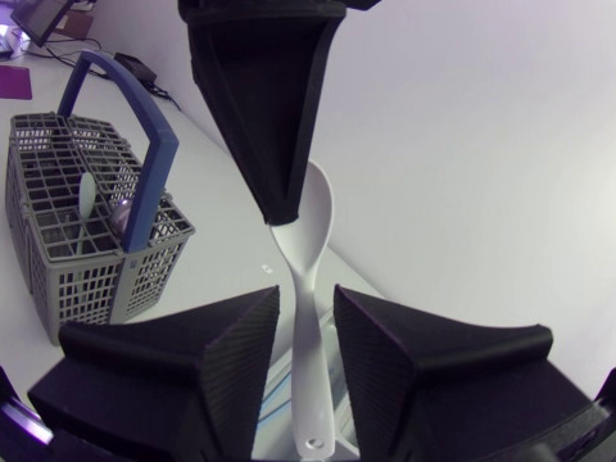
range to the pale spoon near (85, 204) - 16.9 cm.
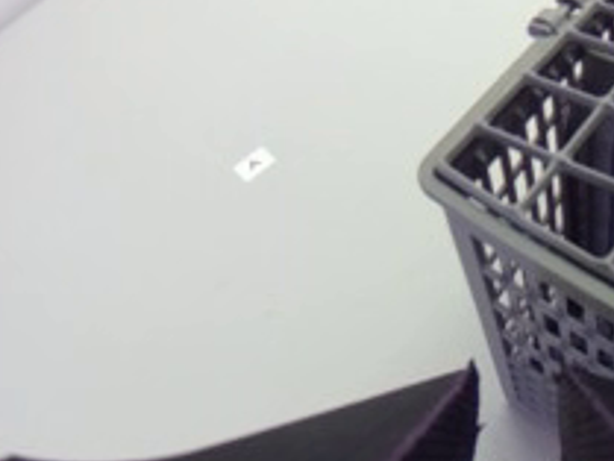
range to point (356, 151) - 30.5 cm.
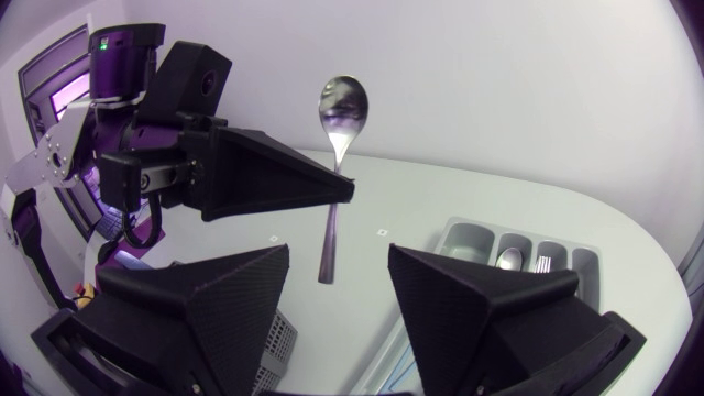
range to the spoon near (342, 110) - 13.5 cm.
